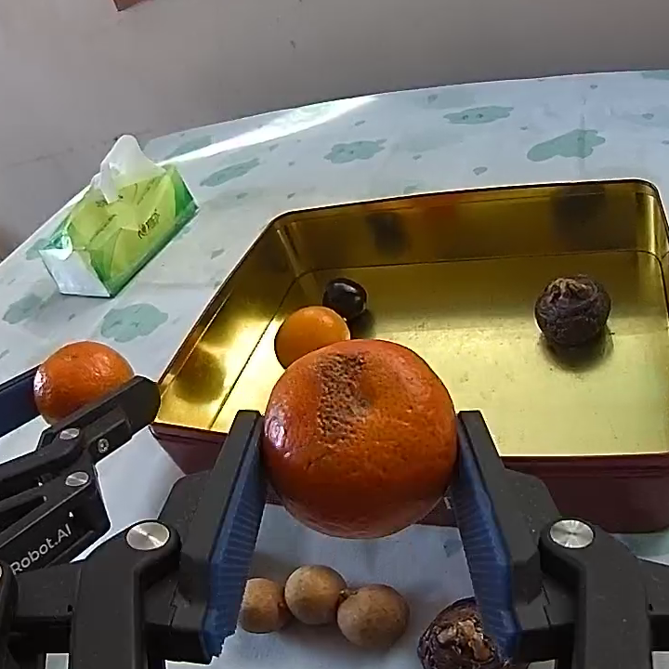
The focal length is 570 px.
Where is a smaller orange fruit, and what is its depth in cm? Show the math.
Position in the image: (307, 330)
Edge pixels: (274, 347), (340, 316)
Size in pixels = √((340 − 274)² + (347 − 316)²) = 73 px
Real size ≈ 3.9 cm
Distance = focal length × real size ÷ size in pixels = 570 × 3.9 ÷ 73 = 30.5 cm
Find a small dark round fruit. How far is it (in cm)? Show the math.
Position in the image: (570, 308)
Edge pixels: (572, 276), (572, 347)
Size in pixels = 347 − 276 = 71 px
Real size ≈ 3.4 cm
Distance = focal length × real size ÷ size in pixels = 570 × 3.4 ÷ 71 = 27.3 cm
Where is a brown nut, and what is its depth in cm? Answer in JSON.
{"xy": [373, 615], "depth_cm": 17.3}
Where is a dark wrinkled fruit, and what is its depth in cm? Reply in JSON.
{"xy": [462, 662], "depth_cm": 15.0}
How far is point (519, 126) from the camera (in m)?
0.48
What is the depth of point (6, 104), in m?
1.22
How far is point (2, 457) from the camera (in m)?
0.33
